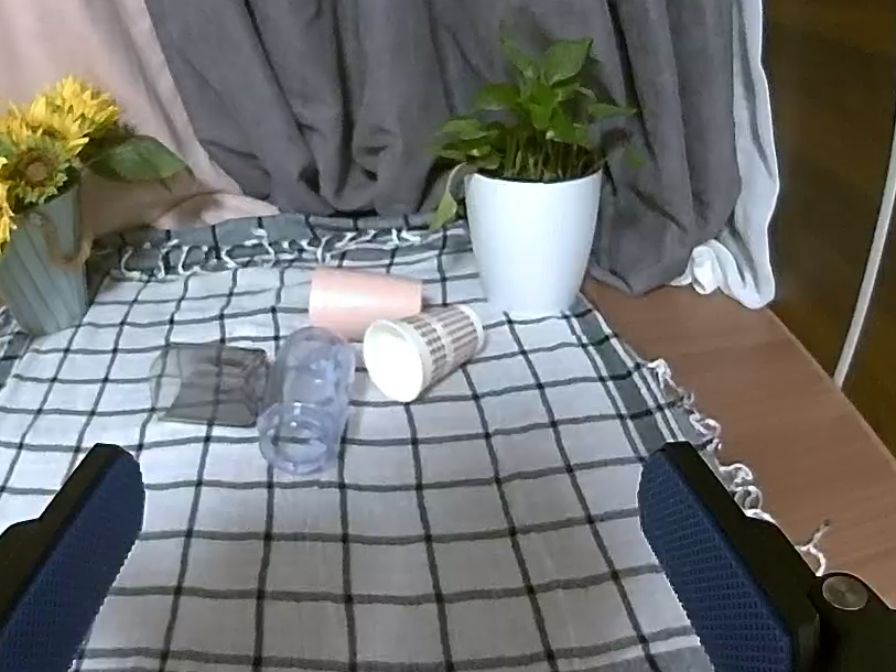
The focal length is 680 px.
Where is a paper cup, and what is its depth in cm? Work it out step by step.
Pixel: (408, 354)
Opposite edges: (417, 315), (432, 384)
Span in pixels = √((432 - 417)² + (384 - 315)²) = 71 px
Physical span ≈ 6.0 cm
Depth = focal length × physical span / span in pixels = 680 × 6.0 / 71 = 57.5 cm
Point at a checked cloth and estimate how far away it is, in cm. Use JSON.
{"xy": [450, 613], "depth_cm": 38.7}
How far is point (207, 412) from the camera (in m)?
0.581
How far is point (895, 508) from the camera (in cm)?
40.1
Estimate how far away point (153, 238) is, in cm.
83.6
